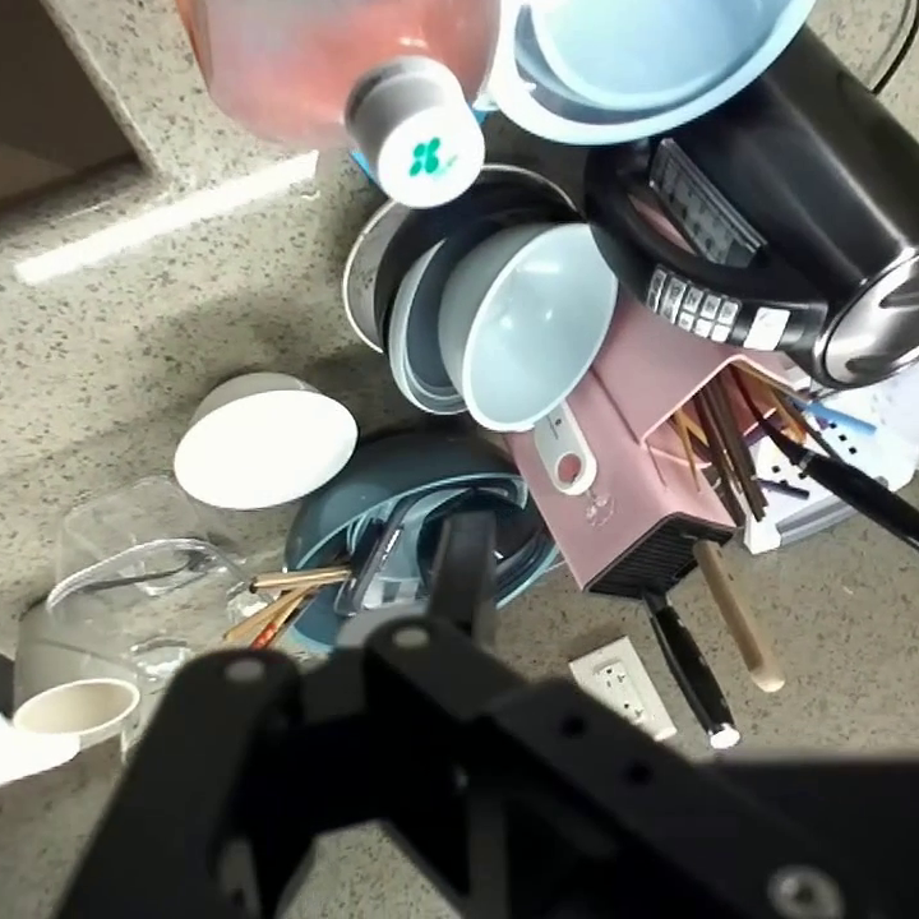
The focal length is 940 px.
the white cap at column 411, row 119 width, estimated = 3.0 cm
